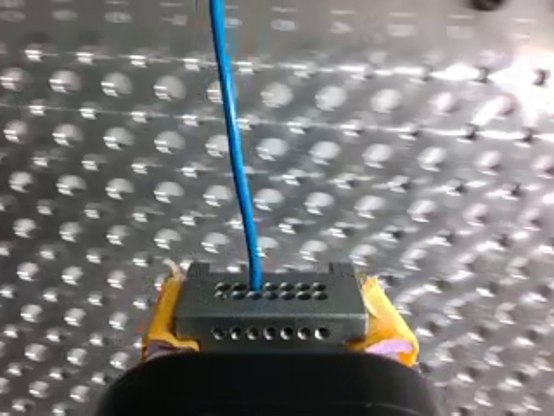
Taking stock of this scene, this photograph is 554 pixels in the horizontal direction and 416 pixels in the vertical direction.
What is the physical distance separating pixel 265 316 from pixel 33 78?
0.146 meters

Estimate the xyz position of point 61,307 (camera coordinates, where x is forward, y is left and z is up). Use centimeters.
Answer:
(22.6, 9.5, -4.4)

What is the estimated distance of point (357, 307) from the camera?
109mm

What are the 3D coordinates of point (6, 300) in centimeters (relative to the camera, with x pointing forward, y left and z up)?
(22.7, 12.0, -4.1)

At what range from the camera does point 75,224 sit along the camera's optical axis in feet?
0.701

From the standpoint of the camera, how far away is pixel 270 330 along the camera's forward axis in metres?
0.108

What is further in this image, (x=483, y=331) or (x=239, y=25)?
(x=483, y=331)

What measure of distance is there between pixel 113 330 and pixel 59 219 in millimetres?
54

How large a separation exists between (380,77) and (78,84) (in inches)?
4.39

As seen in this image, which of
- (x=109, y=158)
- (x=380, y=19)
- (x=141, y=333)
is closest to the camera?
(x=380, y=19)

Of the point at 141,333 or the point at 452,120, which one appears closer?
the point at 452,120

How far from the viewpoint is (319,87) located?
0.626 ft

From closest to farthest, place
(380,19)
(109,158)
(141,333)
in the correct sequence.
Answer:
(380,19)
(109,158)
(141,333)

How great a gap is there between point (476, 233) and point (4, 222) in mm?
191

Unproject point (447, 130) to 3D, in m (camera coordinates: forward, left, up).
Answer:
(0.192, -0.062, 0.028)

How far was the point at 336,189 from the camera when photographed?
0.201 meters

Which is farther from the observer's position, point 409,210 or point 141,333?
point 141,333

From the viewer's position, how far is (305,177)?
0.201 metres

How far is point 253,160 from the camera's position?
0.200 metres

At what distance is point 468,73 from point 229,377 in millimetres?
151

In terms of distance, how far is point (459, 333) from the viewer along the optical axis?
216mm

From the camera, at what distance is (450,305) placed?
21.3cm

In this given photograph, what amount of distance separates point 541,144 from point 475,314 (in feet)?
0.232
